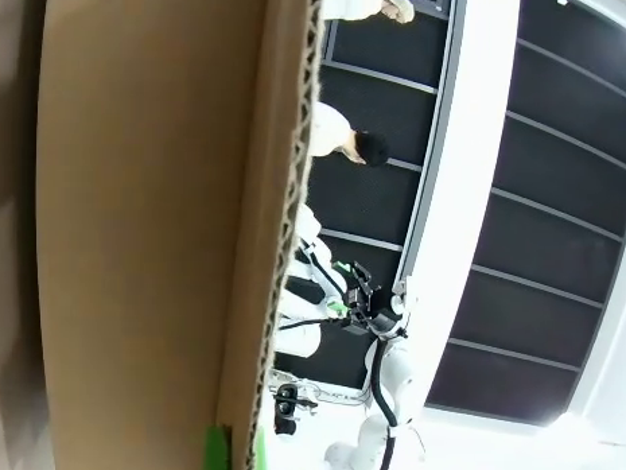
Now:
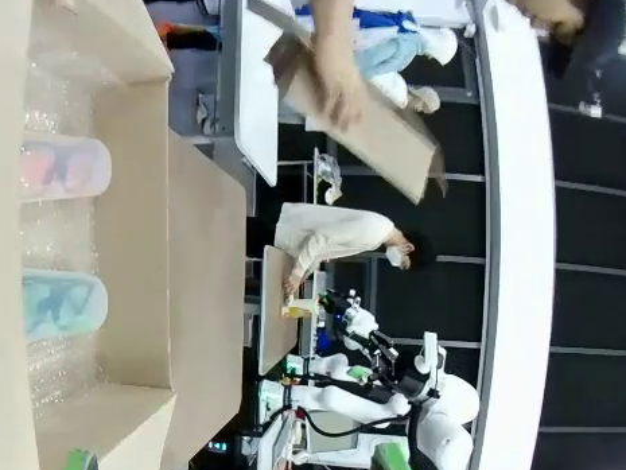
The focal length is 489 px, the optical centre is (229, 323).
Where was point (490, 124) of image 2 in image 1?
[455, 39]
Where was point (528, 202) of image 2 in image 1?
[476, 124]
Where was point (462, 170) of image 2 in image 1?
[416, 78]
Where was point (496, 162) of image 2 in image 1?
[453, 75]
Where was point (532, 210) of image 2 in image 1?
[478, 132]
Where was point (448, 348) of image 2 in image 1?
[371, 245]
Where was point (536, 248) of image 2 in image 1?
[475, 168]
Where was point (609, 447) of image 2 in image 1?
[512, 370]
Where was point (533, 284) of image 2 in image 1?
[466, 202]
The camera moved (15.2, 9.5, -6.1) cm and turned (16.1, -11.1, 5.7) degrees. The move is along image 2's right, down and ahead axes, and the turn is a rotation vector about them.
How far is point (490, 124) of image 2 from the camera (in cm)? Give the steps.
Match in image 1: (455, 39)
Lens distortion: too large to triangulate
Depth ≈ 424.6 cm
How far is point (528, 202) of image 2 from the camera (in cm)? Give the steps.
Match in image 1: (476, 124)
Lens distortion: too large to triangulate
Depth ≈ 412.7 cm
